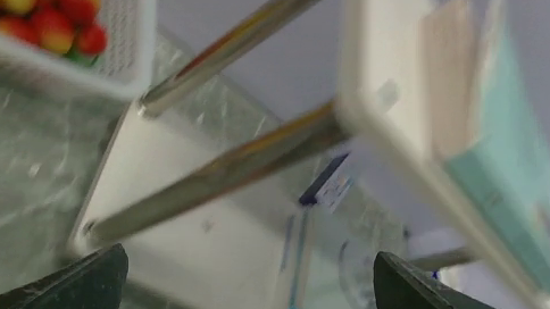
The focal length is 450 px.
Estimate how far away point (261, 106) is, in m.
0.75
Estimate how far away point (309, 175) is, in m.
0.79
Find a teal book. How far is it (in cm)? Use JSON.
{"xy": [490, 145], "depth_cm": 23.6}
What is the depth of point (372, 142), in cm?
21.3
